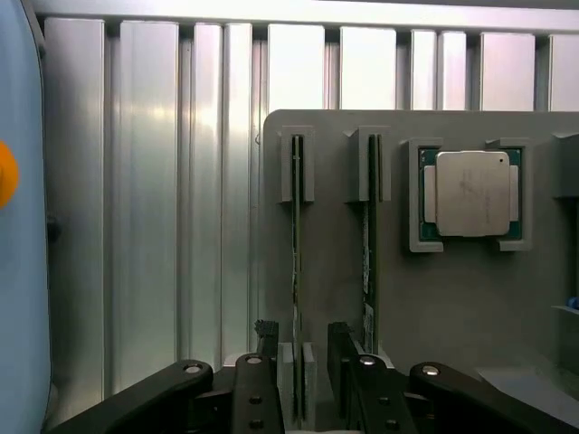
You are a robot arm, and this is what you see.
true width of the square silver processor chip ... 37 mm
